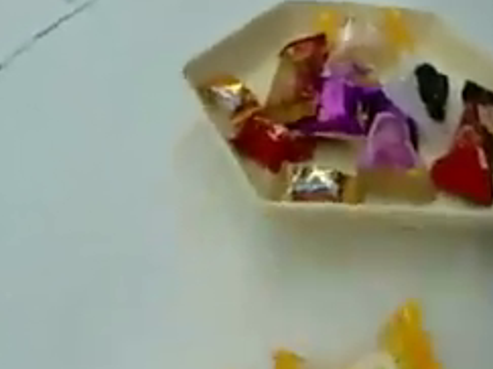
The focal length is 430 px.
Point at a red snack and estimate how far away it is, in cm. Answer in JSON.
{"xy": [262, 140], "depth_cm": 21.6}
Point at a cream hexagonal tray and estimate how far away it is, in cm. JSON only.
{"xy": [244, 55], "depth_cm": 26.8}
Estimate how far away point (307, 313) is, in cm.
18.4
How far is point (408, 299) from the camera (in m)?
0.188
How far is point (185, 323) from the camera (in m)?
0.182
